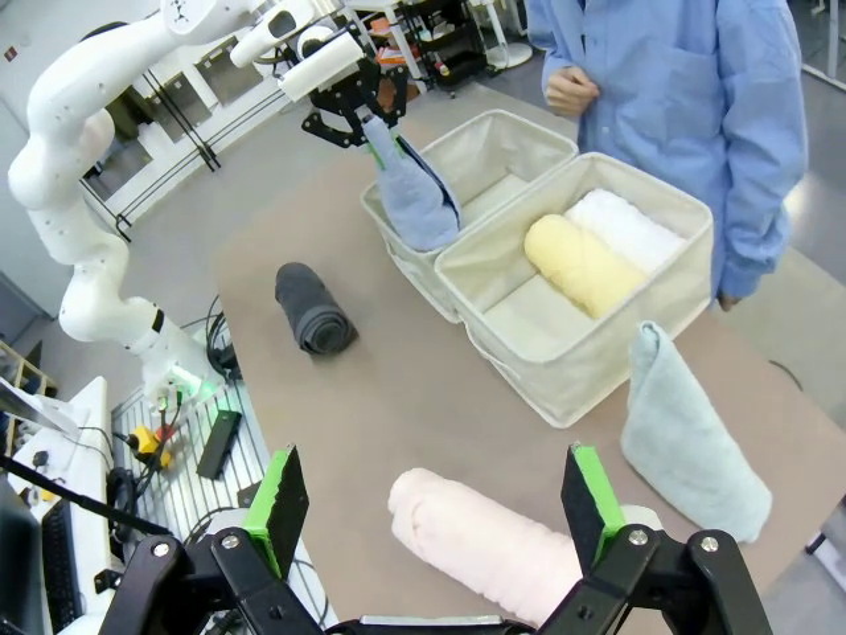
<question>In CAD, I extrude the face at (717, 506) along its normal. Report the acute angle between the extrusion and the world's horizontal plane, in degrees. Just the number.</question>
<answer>31</answer>
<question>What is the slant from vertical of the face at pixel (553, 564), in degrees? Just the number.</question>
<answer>78</answer>
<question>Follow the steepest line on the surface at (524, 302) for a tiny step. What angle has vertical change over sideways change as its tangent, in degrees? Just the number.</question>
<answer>1</answer>
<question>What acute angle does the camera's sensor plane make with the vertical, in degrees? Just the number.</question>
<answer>47</answer>
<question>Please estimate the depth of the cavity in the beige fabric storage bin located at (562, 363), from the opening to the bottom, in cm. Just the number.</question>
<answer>13.4</answer>
